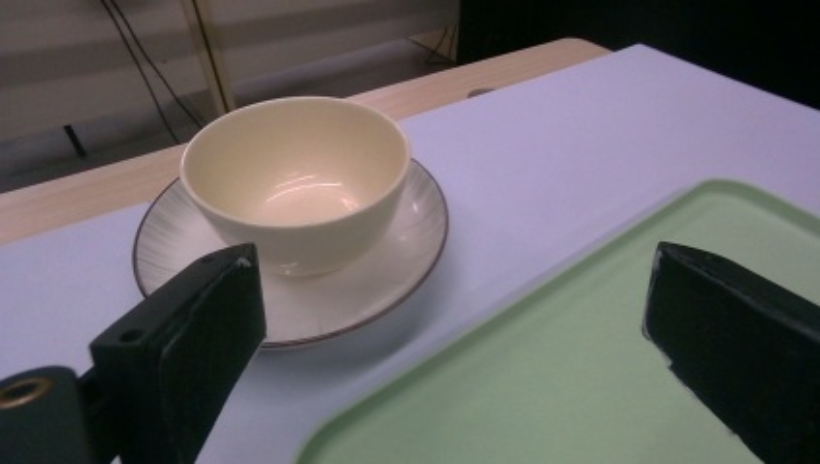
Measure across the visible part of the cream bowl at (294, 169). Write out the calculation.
True span ≈ 11.8 cm
Edges: (188, 145), (394, 213)
Span in pixels = √((394 − 188)² + (213 − 145)²) = 217 px
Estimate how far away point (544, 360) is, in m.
0.22
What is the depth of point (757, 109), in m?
0.42
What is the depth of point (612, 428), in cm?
19.8
